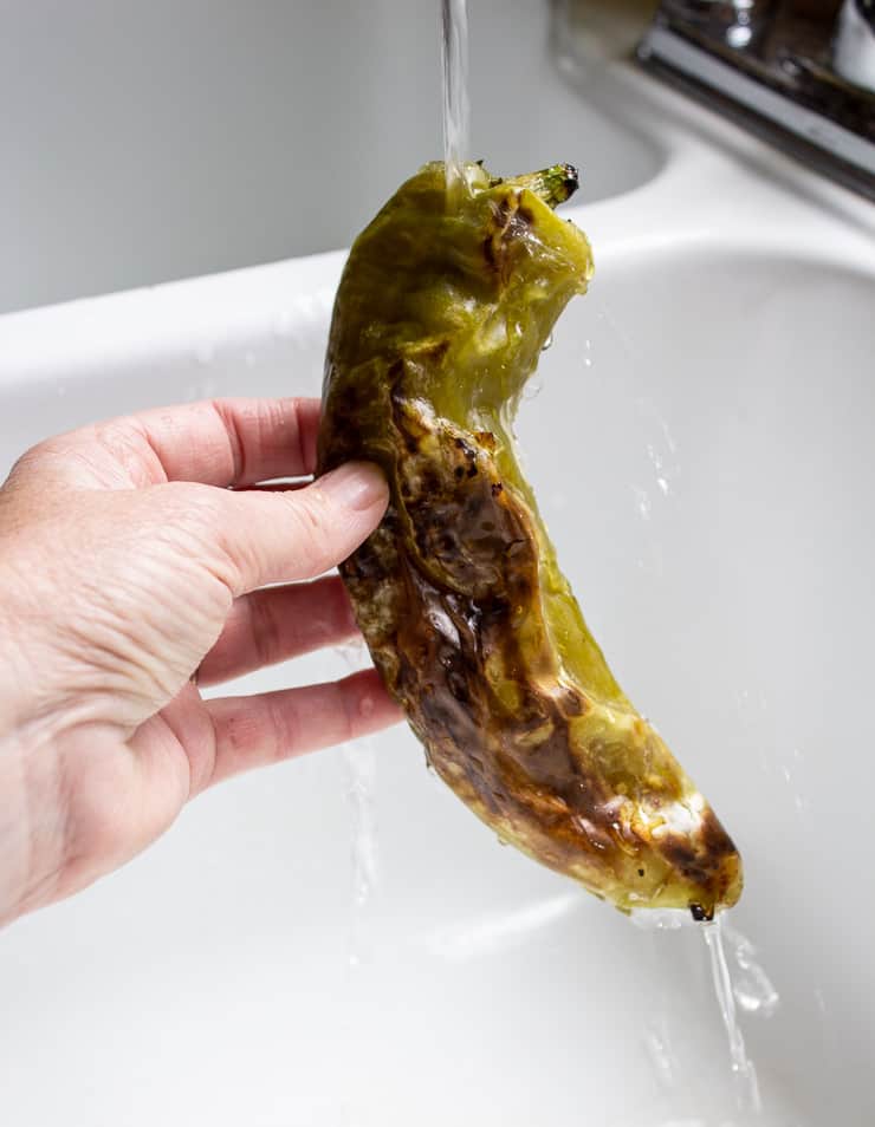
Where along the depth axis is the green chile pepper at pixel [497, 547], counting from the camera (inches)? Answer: 16.4 in.
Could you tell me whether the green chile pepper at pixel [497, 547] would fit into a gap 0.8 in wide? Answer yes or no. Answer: No.
